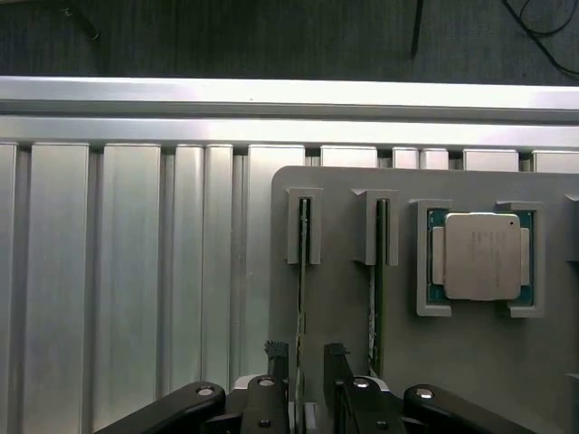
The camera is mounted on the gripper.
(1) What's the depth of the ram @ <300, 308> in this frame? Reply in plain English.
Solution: Looks like 164 mm.
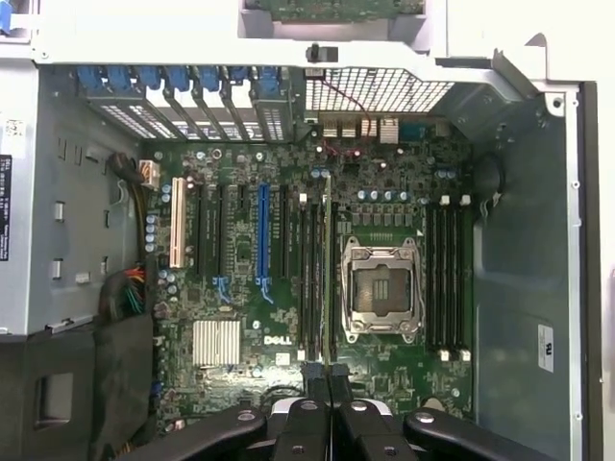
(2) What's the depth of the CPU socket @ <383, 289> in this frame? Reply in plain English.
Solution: Looks like 369 mm.
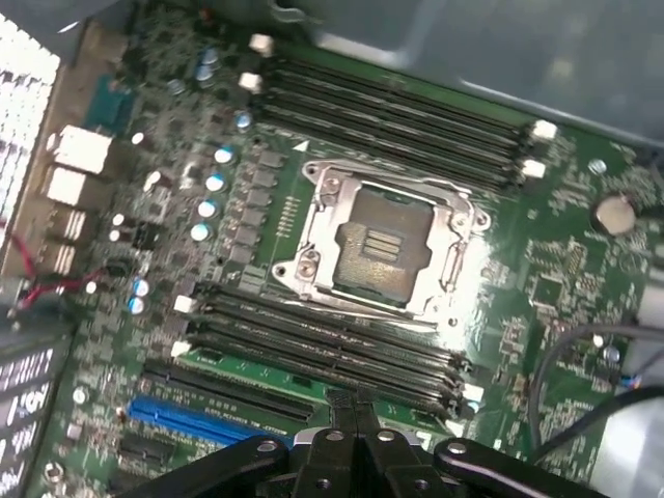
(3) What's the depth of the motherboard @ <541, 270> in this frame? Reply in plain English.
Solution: Looks like 218 mm.
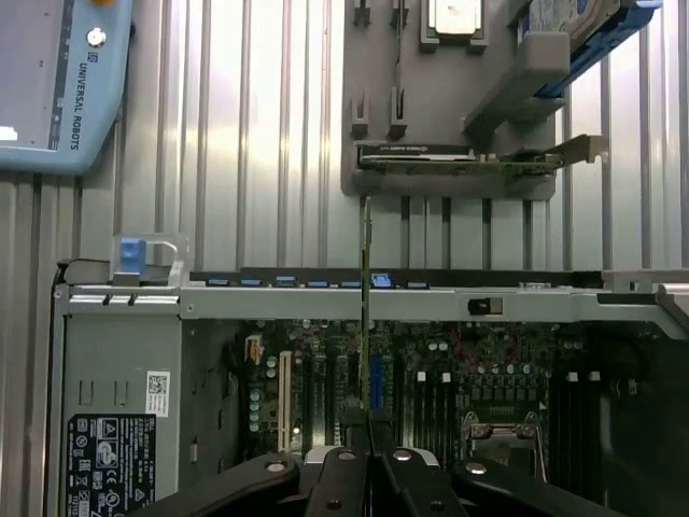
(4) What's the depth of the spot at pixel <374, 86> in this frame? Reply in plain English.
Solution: Looks like 406 mm.
